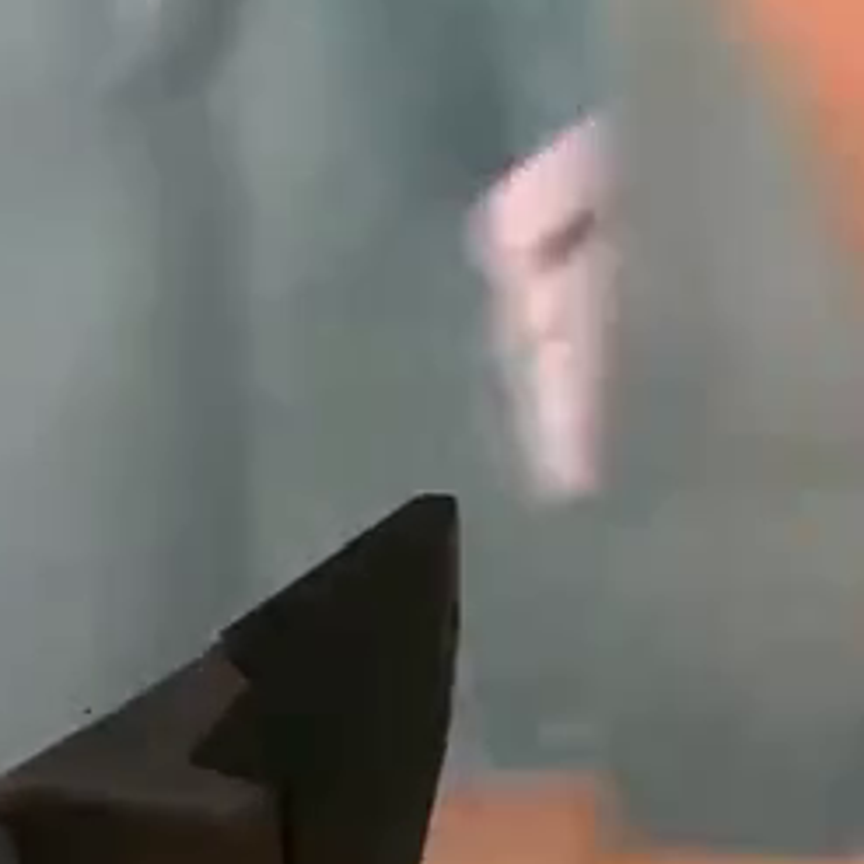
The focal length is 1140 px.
Prompt: How wide does the hand have to open to take the white label located at column 543, row 246 (millimetres)? Just the number.
Response: 14

Prompt: Who's closer to the camera, the cloth located at column 15, row 40 or the white label located at column 543, row 246?
Response: cloth

Prompt: From the image, estimate how long the white label located at column 543, row 246 really is. (Unit: millimetres) Just the number.
Response: 42

